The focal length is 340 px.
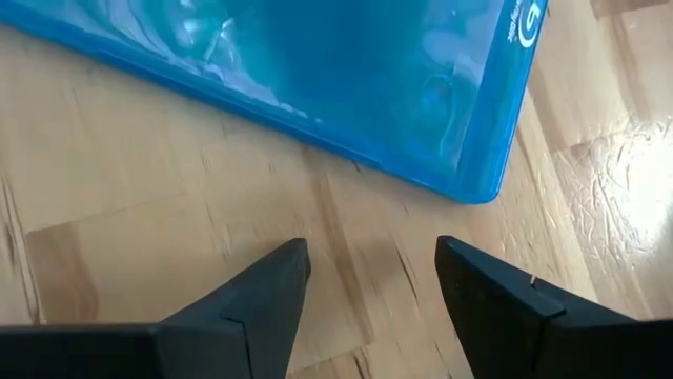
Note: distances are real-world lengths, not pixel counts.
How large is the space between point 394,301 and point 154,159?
0.283ft

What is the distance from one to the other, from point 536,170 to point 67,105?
15.7 cm

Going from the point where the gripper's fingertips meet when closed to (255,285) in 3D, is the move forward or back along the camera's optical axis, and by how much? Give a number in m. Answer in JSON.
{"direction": "back", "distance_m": 0.037}

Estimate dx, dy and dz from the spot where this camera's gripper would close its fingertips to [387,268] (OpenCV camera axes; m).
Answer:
(0.004, 0.007, 0.002)

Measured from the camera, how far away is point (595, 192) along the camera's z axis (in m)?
0.13

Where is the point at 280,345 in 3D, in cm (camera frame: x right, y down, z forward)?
(-1.5, 3.6, 7.9)

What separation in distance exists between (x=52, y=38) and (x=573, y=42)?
0.607 feet

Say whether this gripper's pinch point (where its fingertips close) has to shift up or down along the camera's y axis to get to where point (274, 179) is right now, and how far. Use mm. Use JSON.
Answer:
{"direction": "up", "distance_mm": 22}

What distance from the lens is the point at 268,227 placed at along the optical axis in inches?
4.13

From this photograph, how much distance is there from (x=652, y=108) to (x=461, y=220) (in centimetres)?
10.4

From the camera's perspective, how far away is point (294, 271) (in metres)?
0.09

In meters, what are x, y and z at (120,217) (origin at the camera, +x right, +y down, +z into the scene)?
(-0.064, 0.008, 0.097)

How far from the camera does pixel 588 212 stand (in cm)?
13.0

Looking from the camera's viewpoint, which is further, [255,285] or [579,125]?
[579,125]

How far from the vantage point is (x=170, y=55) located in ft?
0.34

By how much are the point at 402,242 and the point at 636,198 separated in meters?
0.10

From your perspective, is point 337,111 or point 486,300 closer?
point 486,300

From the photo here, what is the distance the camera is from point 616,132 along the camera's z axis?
138 mm

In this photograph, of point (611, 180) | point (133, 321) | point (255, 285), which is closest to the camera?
point (255, 285)

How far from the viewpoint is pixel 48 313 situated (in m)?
0.09

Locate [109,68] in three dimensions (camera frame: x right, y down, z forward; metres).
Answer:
(-0.070, -0.036, 0.101)

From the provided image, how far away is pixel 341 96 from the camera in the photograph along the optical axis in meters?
0.11

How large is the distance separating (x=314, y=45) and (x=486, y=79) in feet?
0.21

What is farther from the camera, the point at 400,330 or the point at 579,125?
the point at 579,125

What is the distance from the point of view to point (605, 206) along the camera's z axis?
0.13 meters

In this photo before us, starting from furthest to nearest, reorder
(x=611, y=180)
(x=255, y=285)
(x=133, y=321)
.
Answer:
(x=611, y=180)
(x=133, y=321)
(x=255, y=285)

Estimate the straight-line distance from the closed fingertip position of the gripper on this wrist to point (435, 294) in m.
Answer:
0.03
